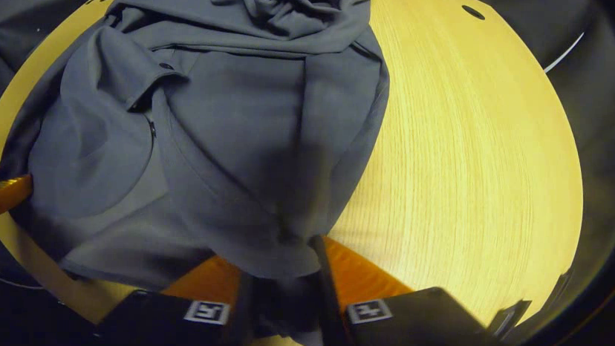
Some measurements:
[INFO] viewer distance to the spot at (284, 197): 6.0 in
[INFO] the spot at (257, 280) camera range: 4.3 in
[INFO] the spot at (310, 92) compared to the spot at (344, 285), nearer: The spot at (344, 285)
